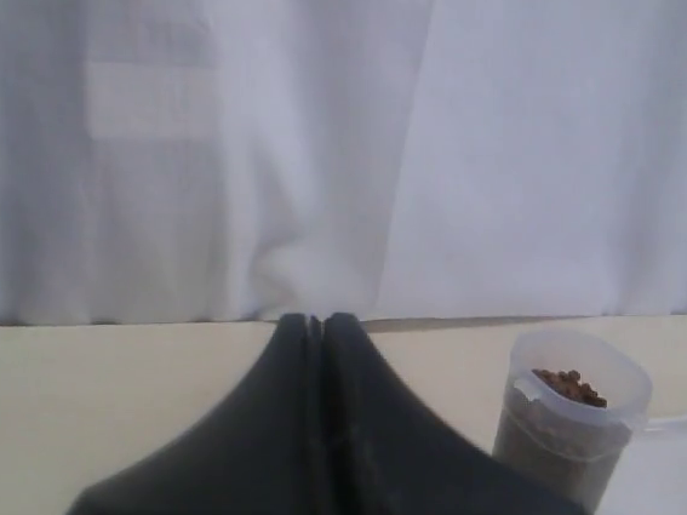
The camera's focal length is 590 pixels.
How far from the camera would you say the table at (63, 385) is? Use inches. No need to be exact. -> Estimated at 24 in.
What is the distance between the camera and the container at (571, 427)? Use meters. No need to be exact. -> I'd estimate 0.39 m.
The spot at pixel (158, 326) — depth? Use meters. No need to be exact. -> Approximately 0.71 m.
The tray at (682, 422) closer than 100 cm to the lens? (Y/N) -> Y
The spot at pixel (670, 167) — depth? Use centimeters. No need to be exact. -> About 73 cm.
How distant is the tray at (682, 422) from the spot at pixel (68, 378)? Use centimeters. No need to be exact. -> It's about 64 cm.
